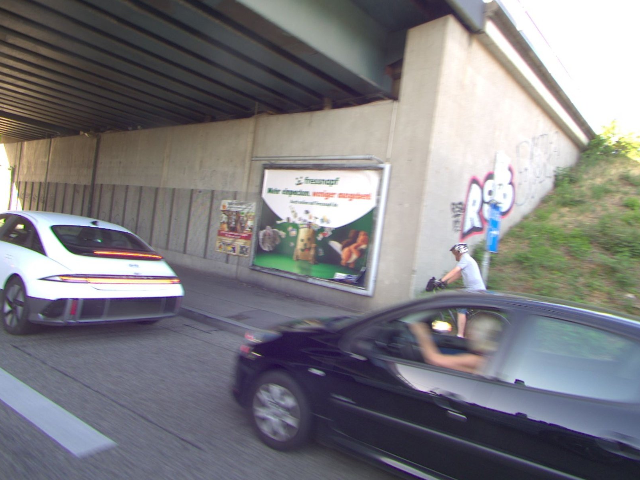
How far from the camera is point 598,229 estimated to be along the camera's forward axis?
30.1 feet

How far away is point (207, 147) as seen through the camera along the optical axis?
12545mm

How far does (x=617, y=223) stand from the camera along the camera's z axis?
9.37 metres

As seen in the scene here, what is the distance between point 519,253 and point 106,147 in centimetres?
1596

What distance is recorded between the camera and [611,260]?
824 cm

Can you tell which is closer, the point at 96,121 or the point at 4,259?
the point at 4,259

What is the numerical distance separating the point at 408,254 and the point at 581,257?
4.44 metres

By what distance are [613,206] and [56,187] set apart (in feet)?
74.9

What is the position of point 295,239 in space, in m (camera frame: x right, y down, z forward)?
(-0.59, 0.00, 9.78)

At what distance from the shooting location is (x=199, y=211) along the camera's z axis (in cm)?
1251

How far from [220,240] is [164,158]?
437cm

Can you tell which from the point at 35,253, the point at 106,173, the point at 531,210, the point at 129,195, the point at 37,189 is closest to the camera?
the point at 35,253

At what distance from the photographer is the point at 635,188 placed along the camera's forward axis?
11.5 meters

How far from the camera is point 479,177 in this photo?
30.8 ft

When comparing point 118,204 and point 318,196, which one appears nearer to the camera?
point 318,196

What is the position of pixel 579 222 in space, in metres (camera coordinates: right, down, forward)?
(7.19, -0.48, 10.58)

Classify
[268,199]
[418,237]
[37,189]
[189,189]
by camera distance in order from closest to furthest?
[418,237] → [268,199] → [189,189] → [37,189]

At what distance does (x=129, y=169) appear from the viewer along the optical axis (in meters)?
15.4

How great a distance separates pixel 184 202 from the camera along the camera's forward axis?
42.9 ft

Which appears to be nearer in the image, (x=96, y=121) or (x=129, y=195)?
(x=129, y=195)

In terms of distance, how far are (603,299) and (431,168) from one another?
14.0 feet

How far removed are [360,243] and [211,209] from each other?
553cm

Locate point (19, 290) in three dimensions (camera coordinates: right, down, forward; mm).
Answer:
(-3551, 575, 4848)
